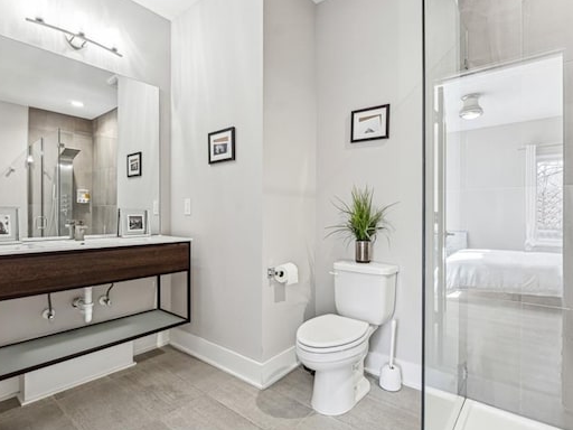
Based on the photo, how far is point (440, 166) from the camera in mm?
1661

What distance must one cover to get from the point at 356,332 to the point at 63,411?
1631 mm

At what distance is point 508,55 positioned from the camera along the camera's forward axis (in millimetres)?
1872

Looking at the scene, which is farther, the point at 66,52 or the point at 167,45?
the point at 167,45

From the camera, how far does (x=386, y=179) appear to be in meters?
2.31

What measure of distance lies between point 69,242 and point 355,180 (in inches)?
72.7

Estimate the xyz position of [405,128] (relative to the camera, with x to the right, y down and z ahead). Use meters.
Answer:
(0.73, -0.53, 2.23)

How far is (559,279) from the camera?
1.73 m

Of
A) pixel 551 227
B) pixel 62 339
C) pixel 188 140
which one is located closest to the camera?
pixel 551 227

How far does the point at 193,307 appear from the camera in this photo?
8.86 ft

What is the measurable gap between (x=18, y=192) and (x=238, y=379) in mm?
1712

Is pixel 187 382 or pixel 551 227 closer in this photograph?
pixel 551 227

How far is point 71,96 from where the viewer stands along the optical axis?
7.67 feet

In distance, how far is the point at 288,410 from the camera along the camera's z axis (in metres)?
1.95

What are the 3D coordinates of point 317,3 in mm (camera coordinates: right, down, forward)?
(226, -1542, 2659)

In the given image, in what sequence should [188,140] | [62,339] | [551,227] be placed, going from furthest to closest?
[188,140]
[62,339]
[551,227]

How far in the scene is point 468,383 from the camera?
6.45 ft

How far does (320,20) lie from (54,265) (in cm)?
235

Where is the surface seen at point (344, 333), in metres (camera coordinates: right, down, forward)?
(0.32, 0.65, 2.00)

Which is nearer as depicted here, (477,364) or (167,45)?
(477,364)

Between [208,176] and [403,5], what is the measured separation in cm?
167

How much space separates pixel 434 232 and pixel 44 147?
2.26m

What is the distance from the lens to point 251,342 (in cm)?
229
